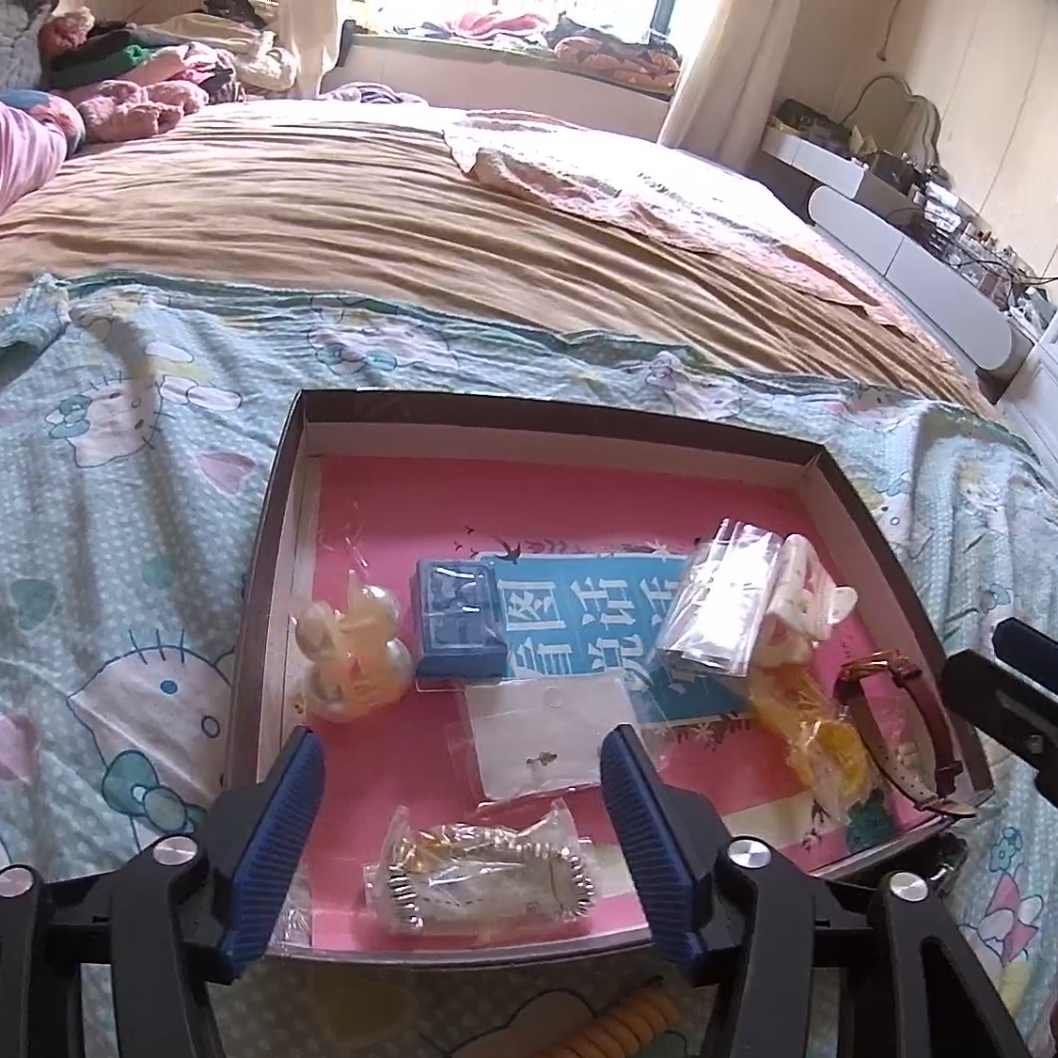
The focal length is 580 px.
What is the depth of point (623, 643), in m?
0.228
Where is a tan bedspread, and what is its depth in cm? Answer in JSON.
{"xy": [365, 217], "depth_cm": 49.1}
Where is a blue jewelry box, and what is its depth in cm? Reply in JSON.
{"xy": [457, 620], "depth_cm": 19.5}
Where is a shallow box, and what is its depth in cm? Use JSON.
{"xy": [559, 411], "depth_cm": 27.1}
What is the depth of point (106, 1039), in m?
0.113
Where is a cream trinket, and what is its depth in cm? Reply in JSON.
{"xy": [355, 650], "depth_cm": 17.8}
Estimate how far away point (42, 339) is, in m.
0.307
